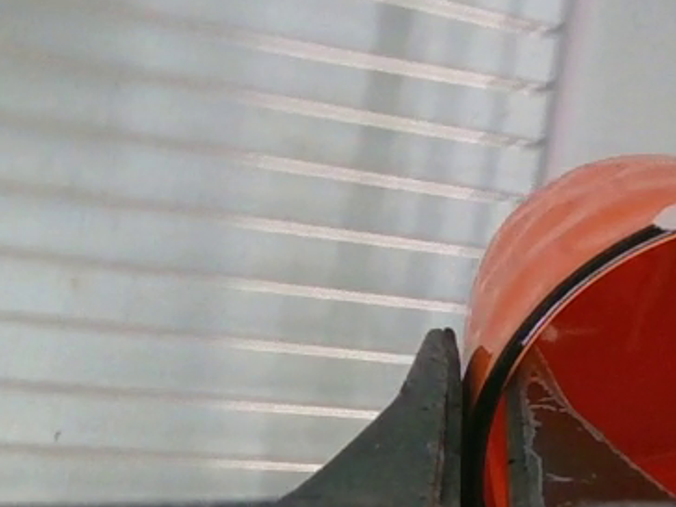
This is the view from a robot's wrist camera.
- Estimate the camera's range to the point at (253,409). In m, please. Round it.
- 0.37 meters.
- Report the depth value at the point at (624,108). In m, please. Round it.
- 0.37 meters.
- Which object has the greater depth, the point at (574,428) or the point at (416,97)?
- The point at (416,97).
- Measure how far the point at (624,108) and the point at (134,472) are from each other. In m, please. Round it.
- 0.28 meters.
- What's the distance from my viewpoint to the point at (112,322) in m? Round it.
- 0.36 meters.
